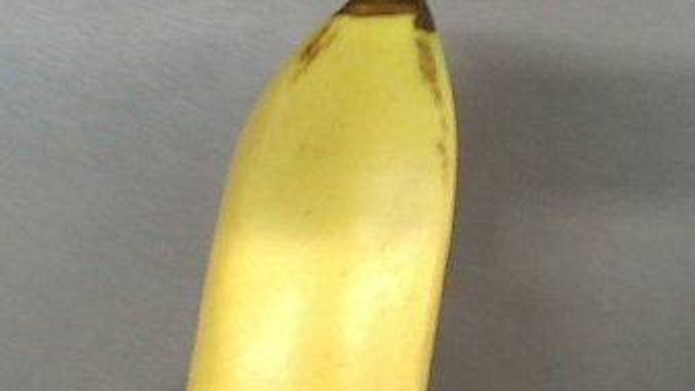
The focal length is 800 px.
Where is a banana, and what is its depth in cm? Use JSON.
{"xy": [307, 387], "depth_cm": 10.9}
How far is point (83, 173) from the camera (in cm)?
19.8
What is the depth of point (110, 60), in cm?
19.2
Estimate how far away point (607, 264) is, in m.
0.192
